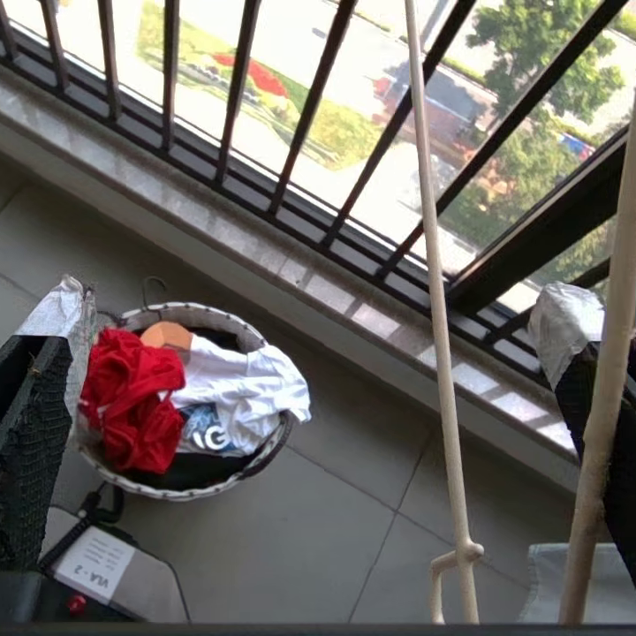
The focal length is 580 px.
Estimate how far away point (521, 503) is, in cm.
136.1
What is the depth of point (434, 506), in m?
1.328
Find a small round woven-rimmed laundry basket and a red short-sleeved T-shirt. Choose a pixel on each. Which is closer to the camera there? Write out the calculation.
Small round woven-rimmed laundry basket: at (198, 314), depth ≈ 106.9 cm
Red short-sleeved T-shirt: at (131, 401), depth ≈ 87.5 cm
Depths: 87.5 < 106.9
Closer: red short-sleeved T-shirt
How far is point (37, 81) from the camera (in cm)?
117.3
